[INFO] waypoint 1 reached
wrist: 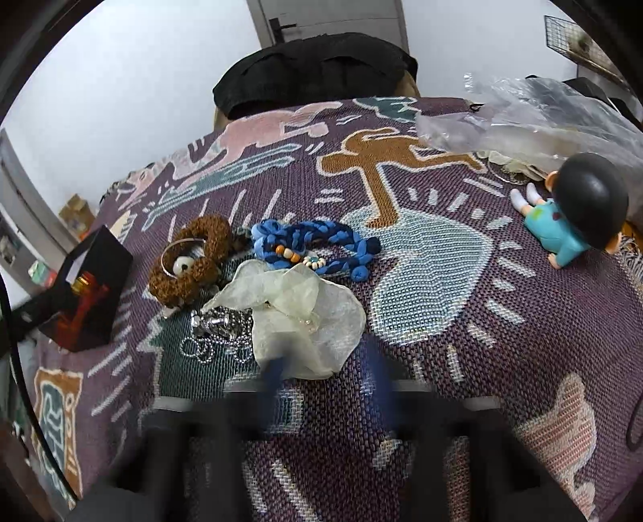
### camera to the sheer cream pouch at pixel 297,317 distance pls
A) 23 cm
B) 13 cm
B

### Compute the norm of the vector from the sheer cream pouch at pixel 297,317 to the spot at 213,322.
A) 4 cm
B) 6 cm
B

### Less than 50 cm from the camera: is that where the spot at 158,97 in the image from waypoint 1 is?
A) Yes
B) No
B

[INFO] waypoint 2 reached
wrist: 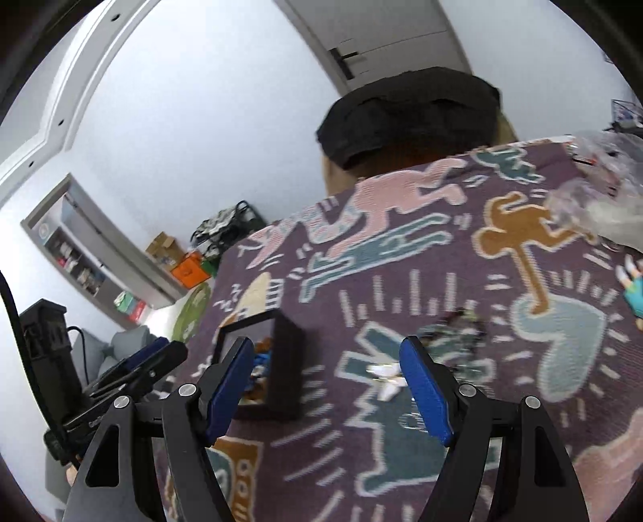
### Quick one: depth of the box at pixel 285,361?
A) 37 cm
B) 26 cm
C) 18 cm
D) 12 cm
B

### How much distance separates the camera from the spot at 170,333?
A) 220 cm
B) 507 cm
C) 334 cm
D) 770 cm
A

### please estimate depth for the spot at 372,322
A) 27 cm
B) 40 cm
A

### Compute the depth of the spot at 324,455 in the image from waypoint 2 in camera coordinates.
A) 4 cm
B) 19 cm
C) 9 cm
B

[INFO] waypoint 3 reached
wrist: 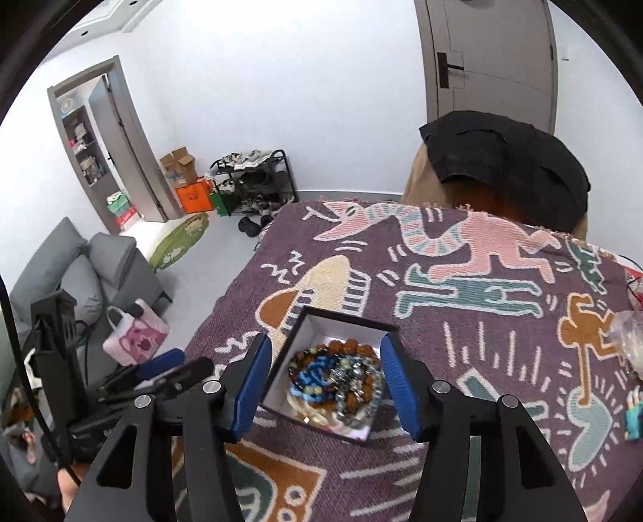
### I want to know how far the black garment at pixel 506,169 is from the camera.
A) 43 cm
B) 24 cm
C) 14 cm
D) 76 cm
A

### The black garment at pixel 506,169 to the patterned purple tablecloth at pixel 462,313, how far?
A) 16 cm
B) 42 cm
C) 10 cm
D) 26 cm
B

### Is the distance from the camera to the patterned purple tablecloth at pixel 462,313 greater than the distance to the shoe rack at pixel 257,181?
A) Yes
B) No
B

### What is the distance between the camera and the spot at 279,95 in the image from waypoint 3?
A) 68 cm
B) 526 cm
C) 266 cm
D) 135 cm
D

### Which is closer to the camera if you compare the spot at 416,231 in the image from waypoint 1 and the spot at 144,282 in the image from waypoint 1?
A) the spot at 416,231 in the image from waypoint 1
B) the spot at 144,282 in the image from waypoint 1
A

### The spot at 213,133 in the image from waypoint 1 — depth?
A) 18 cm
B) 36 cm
B

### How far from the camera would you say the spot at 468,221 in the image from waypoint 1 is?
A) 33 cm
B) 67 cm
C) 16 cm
C

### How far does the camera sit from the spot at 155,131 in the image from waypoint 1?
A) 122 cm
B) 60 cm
A

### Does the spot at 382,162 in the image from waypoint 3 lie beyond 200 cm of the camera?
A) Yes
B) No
B

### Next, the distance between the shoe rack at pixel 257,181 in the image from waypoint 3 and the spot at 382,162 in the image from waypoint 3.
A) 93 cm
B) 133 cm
A

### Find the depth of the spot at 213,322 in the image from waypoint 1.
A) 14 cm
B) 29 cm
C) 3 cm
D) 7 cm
A

